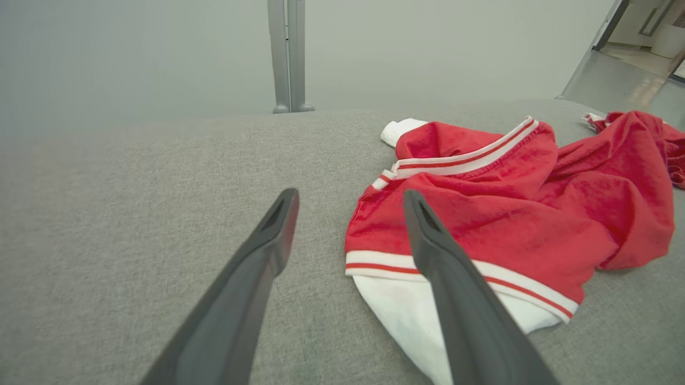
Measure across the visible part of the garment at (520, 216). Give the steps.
Actual size ~ 15.7 cm
Edge pixels: (475, 130), (572, 316)
Size in the image = sqrt((572 - 475)**2 + (316 - 130)**2) = 210 px
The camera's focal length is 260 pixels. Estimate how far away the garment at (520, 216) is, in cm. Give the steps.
Distance from the camera = focal length * actual size / size in the image = 260 * 15.7 / 210 = 19.4 cm
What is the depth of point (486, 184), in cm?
20.2
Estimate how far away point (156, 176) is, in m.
0.234
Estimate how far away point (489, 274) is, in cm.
16.1
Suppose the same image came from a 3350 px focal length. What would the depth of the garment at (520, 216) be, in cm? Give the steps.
Distance from the camera = focal length * actual size / size in the image = 3350 * 15.7 / 210 = 250.5 cm
